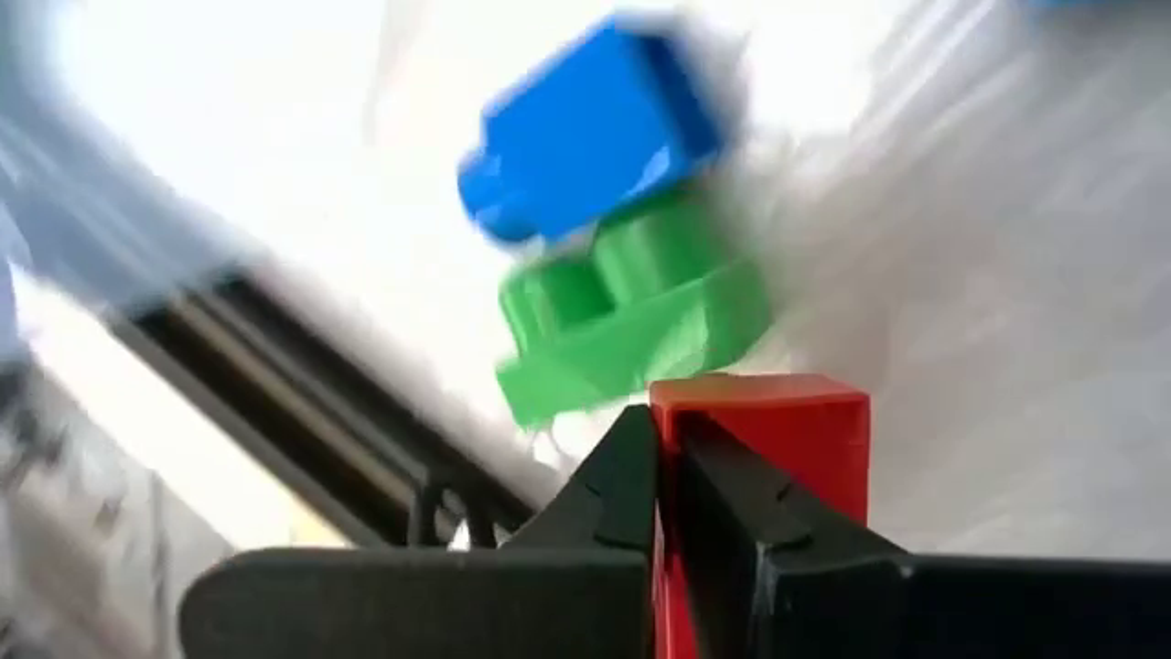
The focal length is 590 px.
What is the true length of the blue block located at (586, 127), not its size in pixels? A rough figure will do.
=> 0.06 m
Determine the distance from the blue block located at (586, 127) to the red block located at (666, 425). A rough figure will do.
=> 0.06 m
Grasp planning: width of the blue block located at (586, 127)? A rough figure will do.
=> 0.03 m
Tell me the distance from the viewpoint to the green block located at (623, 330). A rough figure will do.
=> 0.13 m
